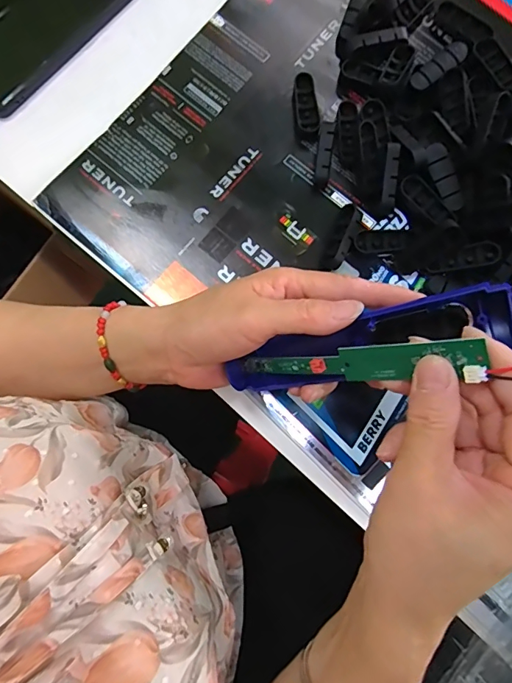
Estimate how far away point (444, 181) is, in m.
0.31
